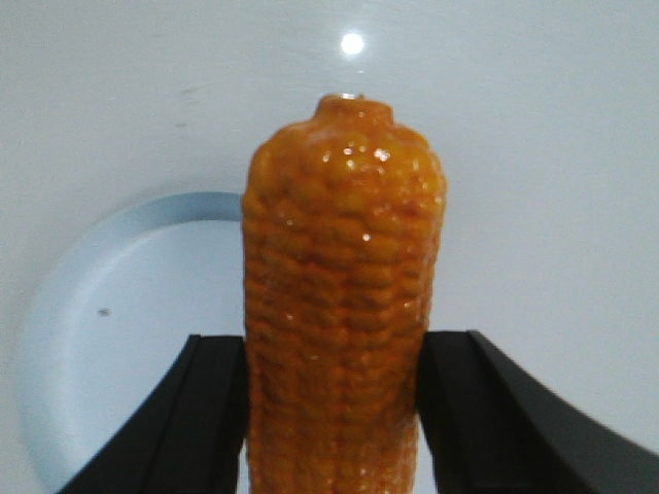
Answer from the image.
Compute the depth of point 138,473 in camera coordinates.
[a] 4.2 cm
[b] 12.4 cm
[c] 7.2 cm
c
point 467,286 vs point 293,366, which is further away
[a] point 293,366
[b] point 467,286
b
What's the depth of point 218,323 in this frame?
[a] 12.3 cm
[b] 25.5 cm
b
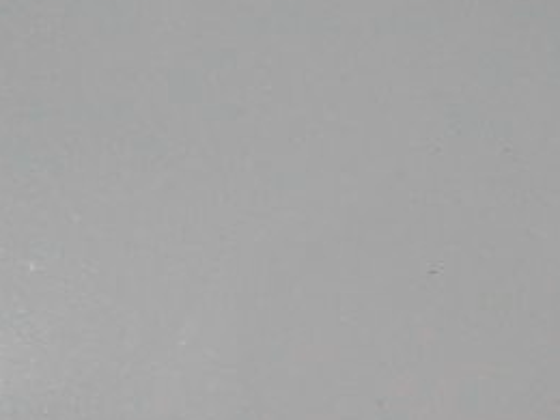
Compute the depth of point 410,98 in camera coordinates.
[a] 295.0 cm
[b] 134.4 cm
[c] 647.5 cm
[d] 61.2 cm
d
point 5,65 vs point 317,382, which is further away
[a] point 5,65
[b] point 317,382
a
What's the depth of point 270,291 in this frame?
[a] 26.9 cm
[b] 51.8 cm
b
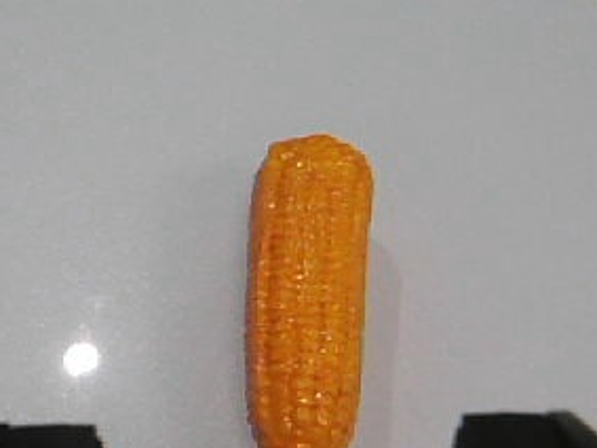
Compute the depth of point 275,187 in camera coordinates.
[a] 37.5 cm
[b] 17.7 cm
a
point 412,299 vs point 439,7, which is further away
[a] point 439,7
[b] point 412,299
a
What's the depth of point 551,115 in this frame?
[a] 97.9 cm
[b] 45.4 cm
b
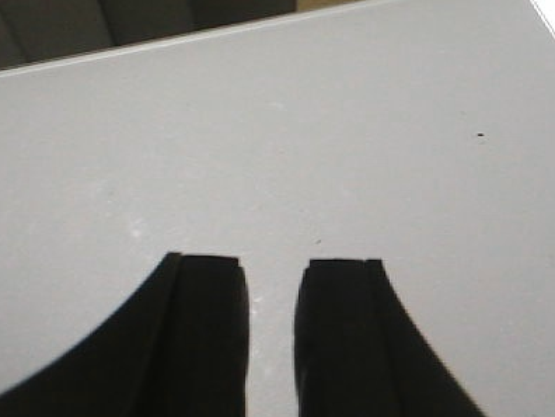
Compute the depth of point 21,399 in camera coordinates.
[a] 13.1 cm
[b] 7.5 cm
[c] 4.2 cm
b
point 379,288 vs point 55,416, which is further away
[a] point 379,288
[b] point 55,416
a
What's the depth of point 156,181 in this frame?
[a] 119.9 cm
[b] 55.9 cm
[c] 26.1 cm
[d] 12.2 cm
b
